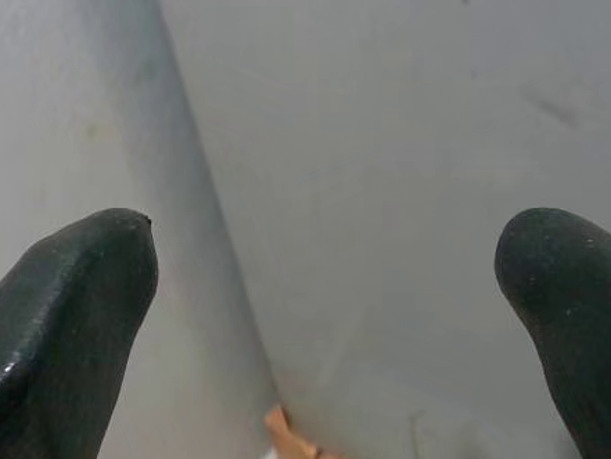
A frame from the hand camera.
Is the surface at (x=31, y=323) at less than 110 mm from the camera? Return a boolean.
True
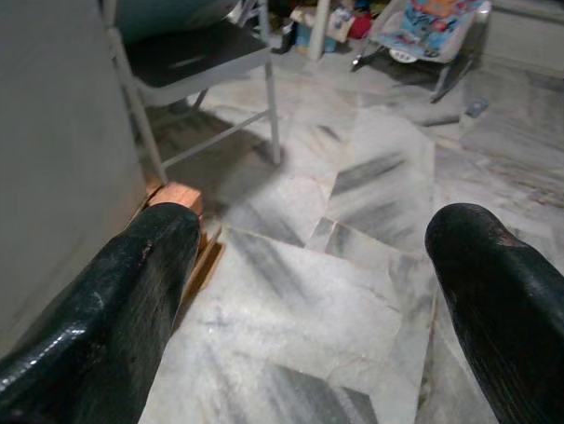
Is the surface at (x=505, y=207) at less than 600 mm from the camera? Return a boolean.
False
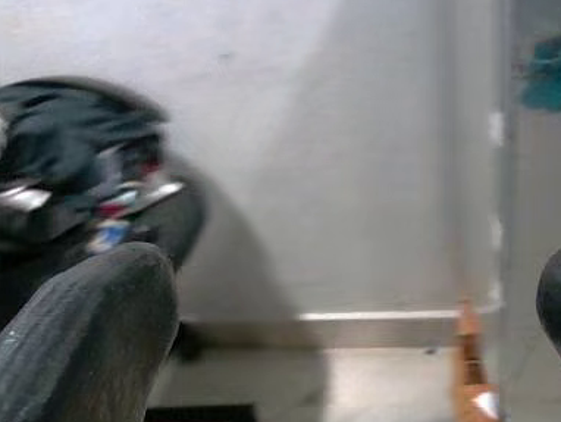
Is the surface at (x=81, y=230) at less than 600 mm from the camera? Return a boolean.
False
